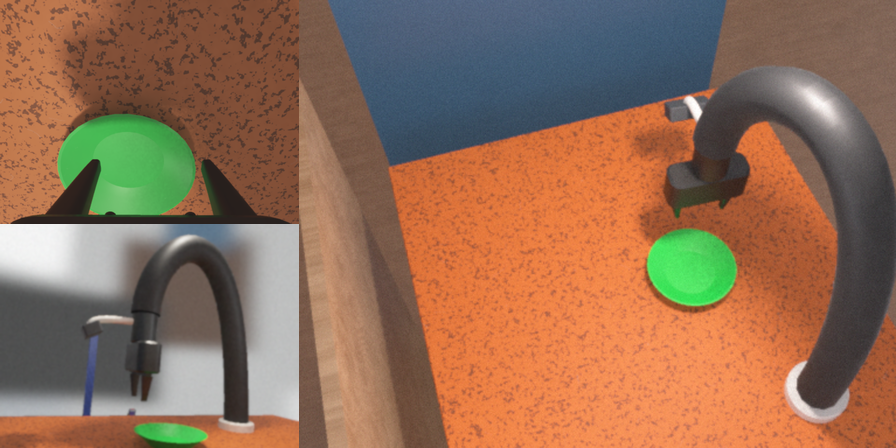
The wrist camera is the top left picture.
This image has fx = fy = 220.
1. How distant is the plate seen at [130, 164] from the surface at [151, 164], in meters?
about 0.024 m
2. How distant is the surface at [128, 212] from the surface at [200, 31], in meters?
about 0.215 m
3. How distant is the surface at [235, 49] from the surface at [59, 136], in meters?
about 0.196 m
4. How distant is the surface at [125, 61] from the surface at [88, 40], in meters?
about 0.037 m
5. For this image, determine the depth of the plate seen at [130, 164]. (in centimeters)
about 24.6 cm
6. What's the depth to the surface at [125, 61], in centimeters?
about 19.7 cm
